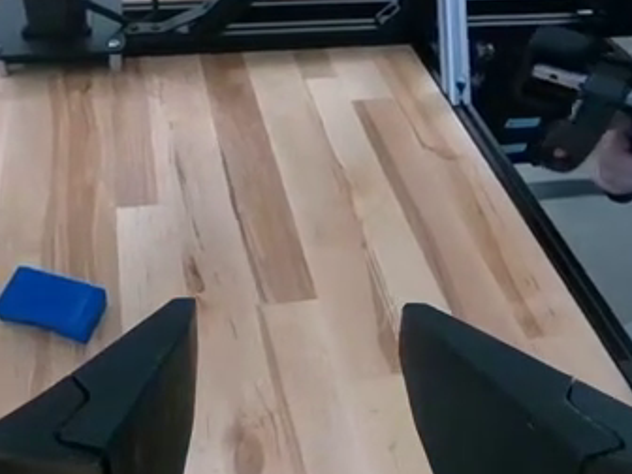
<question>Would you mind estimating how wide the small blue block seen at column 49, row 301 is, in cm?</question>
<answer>3 cm, roughly.</answer>
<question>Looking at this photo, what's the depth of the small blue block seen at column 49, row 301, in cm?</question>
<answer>Looks like 38 cm.</answer>
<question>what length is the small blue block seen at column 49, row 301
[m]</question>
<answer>Best guess, 0.06 m.</answer>
